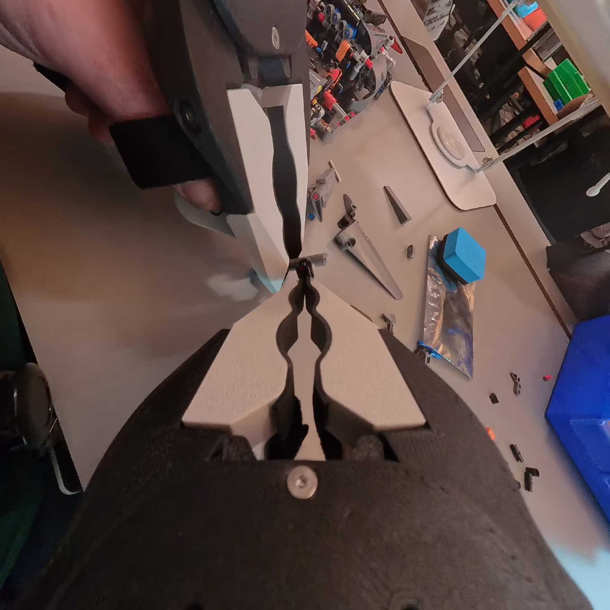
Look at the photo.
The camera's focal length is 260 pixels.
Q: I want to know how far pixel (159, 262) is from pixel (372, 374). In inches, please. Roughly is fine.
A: 5 inches
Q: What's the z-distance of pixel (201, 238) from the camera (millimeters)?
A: 167 millimeters
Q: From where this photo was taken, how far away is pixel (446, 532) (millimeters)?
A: 43 millimeters
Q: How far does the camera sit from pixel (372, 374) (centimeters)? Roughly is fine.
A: 8 centimeters
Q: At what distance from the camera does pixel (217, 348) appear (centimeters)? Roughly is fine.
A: 9 centimeters
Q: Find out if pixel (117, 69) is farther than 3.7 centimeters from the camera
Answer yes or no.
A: yes
